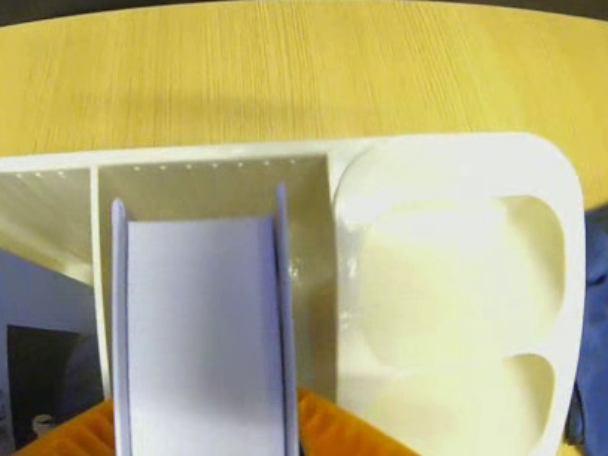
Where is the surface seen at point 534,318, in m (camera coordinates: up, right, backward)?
(-0.041, 0.093, -0.173)

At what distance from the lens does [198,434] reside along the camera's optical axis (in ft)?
0.336

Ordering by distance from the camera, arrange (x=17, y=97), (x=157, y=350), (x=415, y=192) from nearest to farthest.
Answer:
(x=157, y=350)
(x=415, y=192)
(x=17, y=97)

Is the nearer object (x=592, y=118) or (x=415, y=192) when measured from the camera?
(x=415, y=192)

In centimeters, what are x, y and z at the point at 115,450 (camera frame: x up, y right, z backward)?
(-6.0, -4.1, -9.4)

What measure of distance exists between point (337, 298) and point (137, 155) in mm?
90

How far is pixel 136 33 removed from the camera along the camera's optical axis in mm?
385

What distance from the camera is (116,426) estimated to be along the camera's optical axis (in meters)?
0.097

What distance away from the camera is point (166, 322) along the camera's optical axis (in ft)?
0.370

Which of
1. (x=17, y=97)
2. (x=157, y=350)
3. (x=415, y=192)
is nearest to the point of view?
(x=157, y=350)

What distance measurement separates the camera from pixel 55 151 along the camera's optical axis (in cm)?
34.1

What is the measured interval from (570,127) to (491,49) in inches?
4.64

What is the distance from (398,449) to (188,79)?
1.185 feet

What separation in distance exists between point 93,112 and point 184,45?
0.355 ft

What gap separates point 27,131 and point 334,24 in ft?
0.991

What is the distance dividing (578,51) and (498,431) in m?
0.481

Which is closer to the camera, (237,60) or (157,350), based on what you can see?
(157,350)

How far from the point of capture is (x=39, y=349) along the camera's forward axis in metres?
0.151

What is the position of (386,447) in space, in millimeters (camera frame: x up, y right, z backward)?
(-64, 23, -110)

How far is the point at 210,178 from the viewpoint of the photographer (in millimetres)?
169

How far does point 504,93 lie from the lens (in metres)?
0.413

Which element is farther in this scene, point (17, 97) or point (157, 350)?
point (17, 97)

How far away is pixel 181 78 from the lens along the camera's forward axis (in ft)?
1.239
